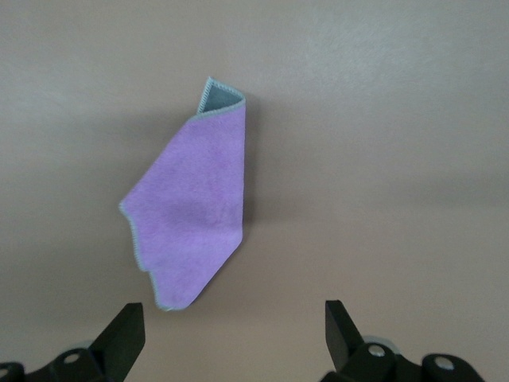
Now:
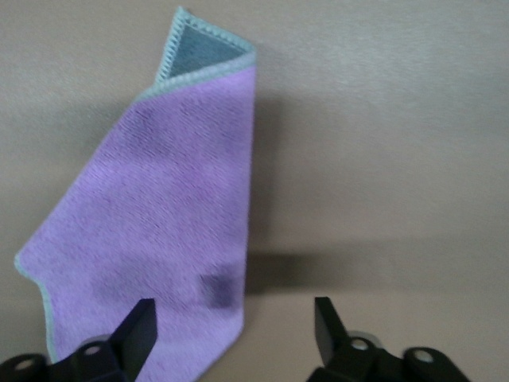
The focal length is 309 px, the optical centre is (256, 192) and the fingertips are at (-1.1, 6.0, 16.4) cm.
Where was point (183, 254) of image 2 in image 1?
[211, 197]
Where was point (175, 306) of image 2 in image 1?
[207, 225]
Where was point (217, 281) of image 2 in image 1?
[229, 209]
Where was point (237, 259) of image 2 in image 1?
[239, 197]
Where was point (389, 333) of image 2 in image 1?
[330, 243]
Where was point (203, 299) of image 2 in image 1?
[222, 220]
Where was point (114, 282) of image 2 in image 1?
[175, 214]
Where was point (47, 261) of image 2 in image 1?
[138, 205]
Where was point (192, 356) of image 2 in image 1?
[215, 255]
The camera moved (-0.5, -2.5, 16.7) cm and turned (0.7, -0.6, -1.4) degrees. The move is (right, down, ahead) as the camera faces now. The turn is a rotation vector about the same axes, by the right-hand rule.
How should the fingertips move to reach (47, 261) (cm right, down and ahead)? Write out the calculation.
Same point in image 1: (138, 205)
Lens distortion: small
Without the rotation = (138, 205) rotated by (-0.7, 0.6, 1.4) degrees = (141, 206)
Shift in x = 141 - 47 = 94 px
Pixels from centre = 141 - 256 = -115 px
Depth = (focal length × move right - pixels from centre × move ahead) / shift = (309 × (-0.5) - (-115) × 16.7) / 94 = (-154.5 - (-1920.5)) / 94 = 1766 / 94 = 18.8 cm
Right of the camera ≈ -12.9 cm
Down from the camera ≈ 4.3 cm
From the fingertips = (right, down, depth) - fingertips = (-12.9, 4.3, 18.8) - (-1.1, 6.0, 16.4) = (-11.8, -1.7, 2.4) cm
Is that point where the fingertips would close? no
